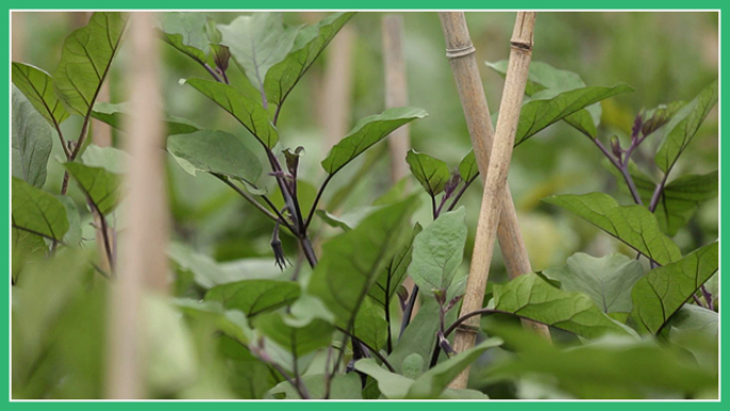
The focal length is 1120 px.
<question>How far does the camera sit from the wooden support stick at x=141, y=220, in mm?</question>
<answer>Looks like 670 mm.</answer>
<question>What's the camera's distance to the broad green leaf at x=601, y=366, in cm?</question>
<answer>Roughly 66.7 cm from the viewpoint.</answer>
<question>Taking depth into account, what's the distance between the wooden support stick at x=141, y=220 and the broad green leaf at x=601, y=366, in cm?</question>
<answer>Approximately 28.9 cm.</answer>
